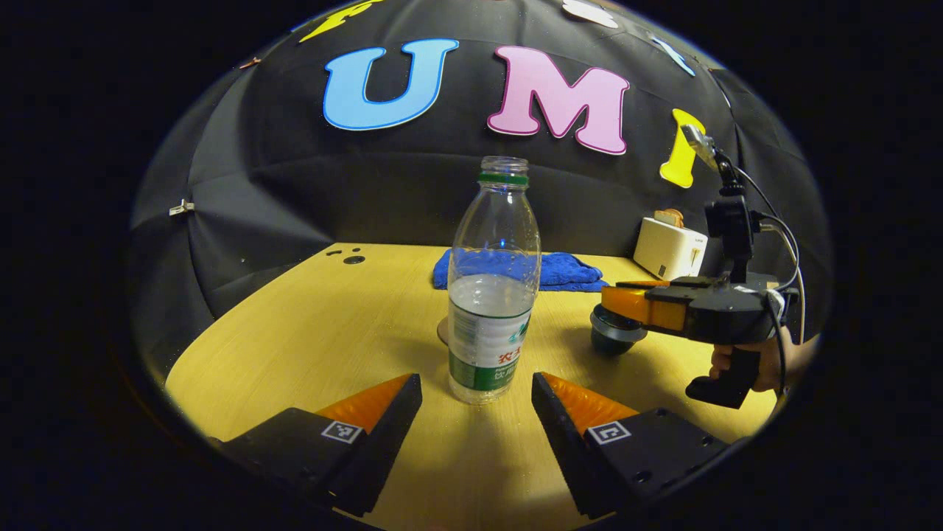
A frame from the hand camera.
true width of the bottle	5.8 centimetres
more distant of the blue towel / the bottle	The blue towel
